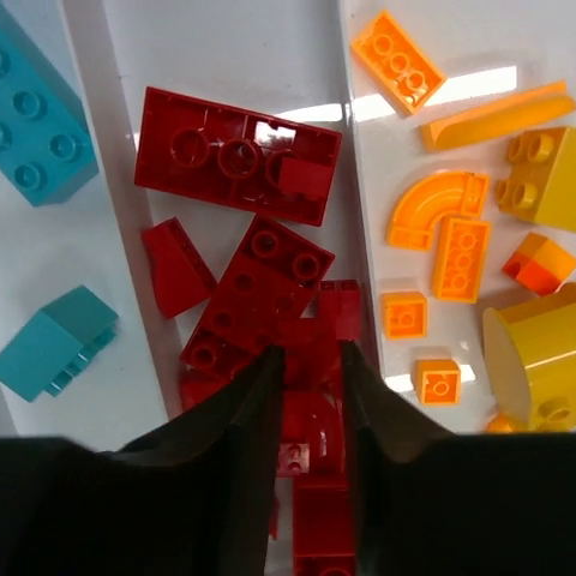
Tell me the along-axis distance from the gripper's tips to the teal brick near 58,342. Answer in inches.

0.4 inches

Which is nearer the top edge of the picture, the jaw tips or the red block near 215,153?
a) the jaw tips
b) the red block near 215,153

b

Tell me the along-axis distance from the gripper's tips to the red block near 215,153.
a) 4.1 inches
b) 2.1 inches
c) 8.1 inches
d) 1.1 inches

b

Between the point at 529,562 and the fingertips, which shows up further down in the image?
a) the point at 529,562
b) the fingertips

a

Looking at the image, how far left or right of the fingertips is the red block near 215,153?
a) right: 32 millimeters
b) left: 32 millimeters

b

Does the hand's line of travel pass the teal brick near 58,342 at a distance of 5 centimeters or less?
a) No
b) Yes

a

